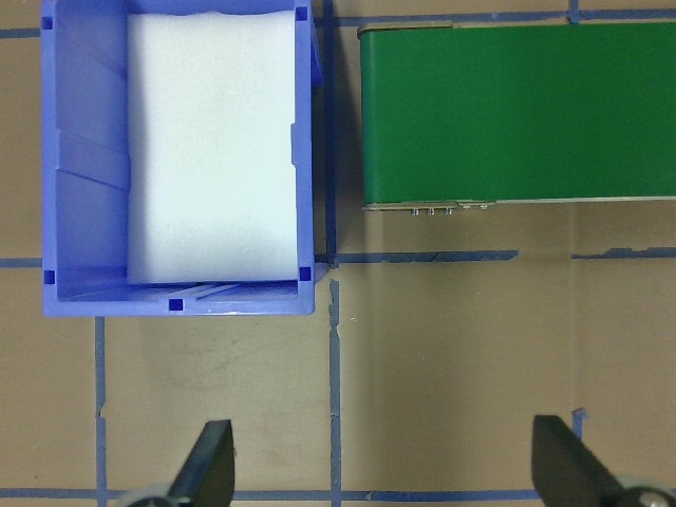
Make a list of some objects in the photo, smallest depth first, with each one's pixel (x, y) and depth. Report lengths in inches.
blue plastic bin: [86, 162], 15.9 in
white foam sheet: [211, 95], 18.3 in

